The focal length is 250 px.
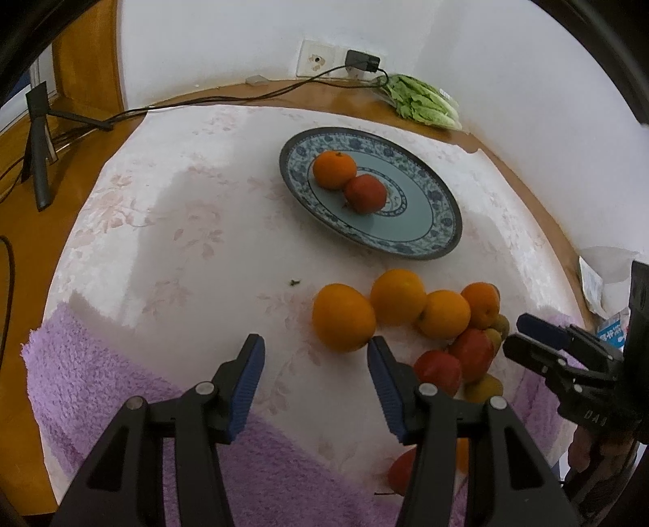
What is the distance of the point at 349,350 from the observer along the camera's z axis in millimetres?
120

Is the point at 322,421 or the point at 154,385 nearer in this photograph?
the point at 154,385

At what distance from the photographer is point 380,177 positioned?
0.743 ft

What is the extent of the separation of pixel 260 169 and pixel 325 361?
16.5 centimetres

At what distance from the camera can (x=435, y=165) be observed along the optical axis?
0.29 meters

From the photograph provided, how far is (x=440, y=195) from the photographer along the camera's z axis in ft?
0.74

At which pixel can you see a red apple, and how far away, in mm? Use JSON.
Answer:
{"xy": [365, 193], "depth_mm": 169}

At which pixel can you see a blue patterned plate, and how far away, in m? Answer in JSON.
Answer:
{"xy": [446, 243], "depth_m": 0.183}

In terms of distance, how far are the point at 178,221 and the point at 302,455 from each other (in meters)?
0.17

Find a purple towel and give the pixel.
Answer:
[102,385]

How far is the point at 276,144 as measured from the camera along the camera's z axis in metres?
0.23

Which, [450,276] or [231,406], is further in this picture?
[450,276]

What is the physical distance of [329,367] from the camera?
0.13 m

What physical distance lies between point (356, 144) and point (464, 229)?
15.0 centimetres

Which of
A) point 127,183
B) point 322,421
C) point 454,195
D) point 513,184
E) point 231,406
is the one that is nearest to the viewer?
point 231,406

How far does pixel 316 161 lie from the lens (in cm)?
18.0

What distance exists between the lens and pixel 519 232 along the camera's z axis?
0.27m

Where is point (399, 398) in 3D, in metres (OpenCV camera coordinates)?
(0.029, 0.041, 0.073)

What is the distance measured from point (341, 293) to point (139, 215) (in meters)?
0.16

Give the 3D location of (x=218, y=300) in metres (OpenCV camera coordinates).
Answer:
(-0.055, 0.013, 0.135)
